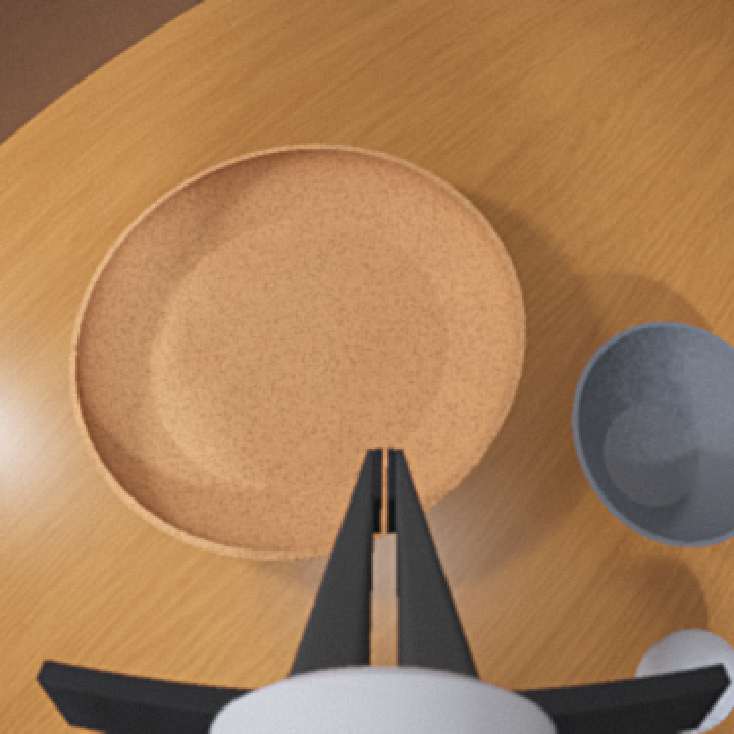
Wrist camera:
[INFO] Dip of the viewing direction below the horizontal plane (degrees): 65 degrees
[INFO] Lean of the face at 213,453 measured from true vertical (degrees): 90 degrees
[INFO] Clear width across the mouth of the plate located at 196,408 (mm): 186 mm
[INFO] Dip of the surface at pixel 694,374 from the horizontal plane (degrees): 59 degrees
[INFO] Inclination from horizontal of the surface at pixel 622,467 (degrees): 0 degrees
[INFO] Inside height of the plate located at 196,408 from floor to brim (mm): 23 mm
